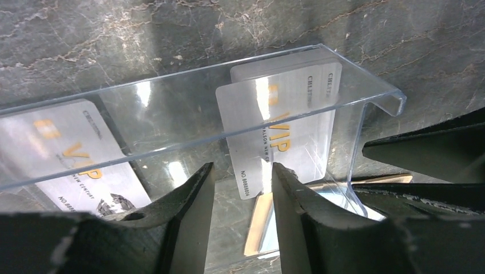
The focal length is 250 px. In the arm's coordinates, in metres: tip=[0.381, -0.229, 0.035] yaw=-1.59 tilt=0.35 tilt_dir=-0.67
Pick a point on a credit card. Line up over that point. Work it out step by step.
Credit card: at (56, 136)
Spot straight below the gripper: (240, 159)
Gap right in the picture ≈ -0.101 m
Gap up in the picture ≈ 0.025 m
Picture right, in the arm's axes = (cos(yaw), sin(yaw)) = (cos(-1.59), sin(-1.59)) = (-0.019, -1.000)
Picture up, in the arm's axes = (-sin(yaw), cos(yaw)) = (1.000, -0.019)
Move = gap right * picture right + gap up * picture up = -0.101 * (-0.019, -1.000) + 0.025 * (1.000, -0.019) = (0.027, 0.101) m
Goal = tip + move = (0.381, -0.229) + (0.027, 0.101) = (0.408, -0.128) m
Length of the move = sqrt(0.027^2 + 0.101^2) = 0.105 m
Lined up already (within 0.02 m)? 0.105 >= 0.02, so no
